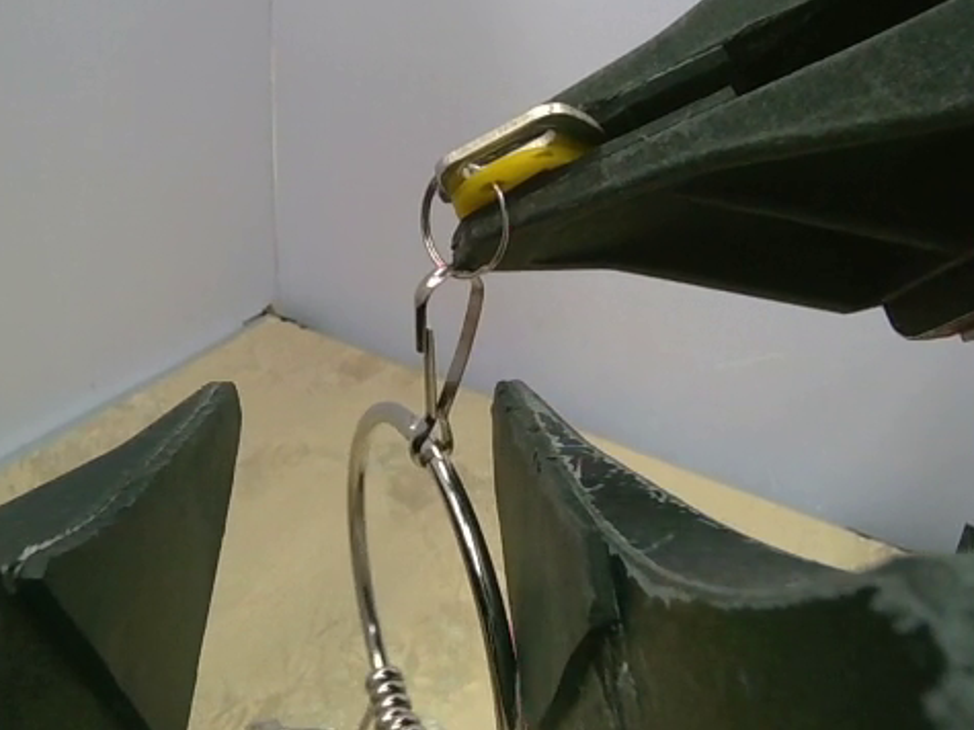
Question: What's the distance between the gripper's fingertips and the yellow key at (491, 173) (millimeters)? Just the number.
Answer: 50

